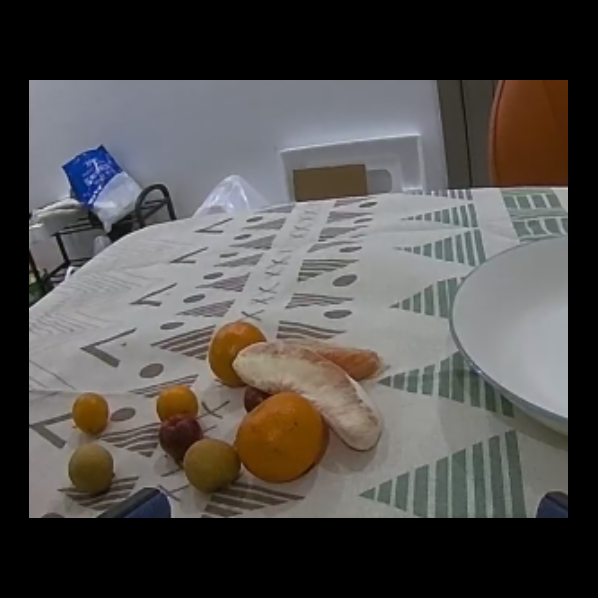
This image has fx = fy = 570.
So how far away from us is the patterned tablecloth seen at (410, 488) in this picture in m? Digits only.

0.244

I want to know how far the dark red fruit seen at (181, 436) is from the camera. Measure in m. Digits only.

0.295

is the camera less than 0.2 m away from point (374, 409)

Nope

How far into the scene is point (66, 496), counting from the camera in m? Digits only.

0.286

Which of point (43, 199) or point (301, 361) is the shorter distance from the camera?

point (301, 361)

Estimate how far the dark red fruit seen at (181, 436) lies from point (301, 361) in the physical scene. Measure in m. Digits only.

0.077

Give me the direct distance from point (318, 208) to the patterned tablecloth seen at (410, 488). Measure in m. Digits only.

0.429

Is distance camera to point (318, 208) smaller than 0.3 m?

Nope

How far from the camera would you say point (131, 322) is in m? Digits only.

0.453

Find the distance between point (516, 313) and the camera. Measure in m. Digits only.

0.328

